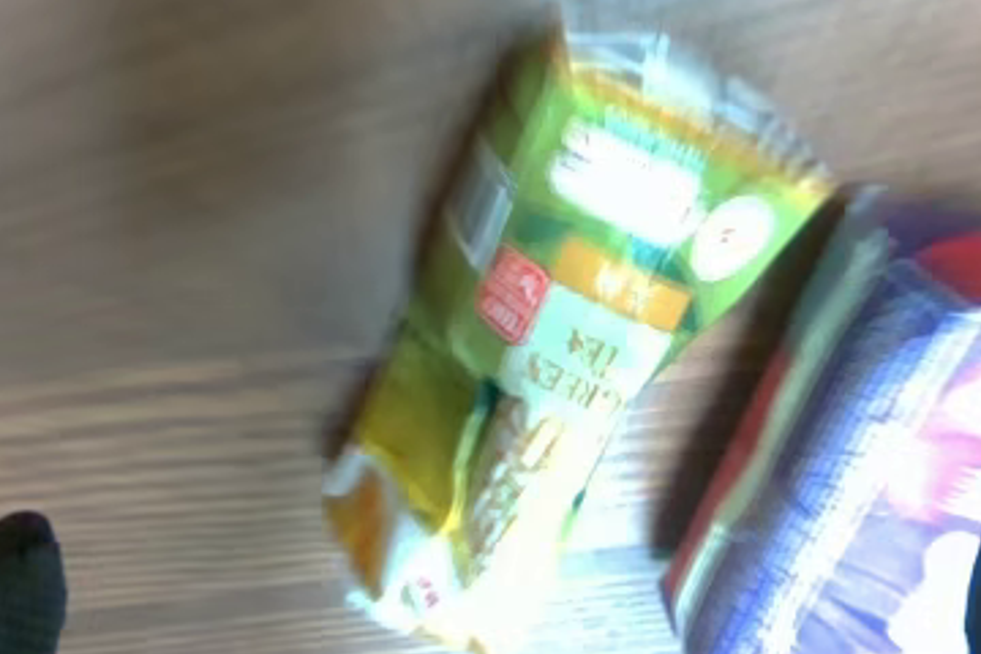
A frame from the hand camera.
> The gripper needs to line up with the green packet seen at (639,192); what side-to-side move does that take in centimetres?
2.6 cm to the right.
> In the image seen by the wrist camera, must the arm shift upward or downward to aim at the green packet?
Up.
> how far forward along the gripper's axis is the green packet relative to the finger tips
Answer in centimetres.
~8.0 cm.
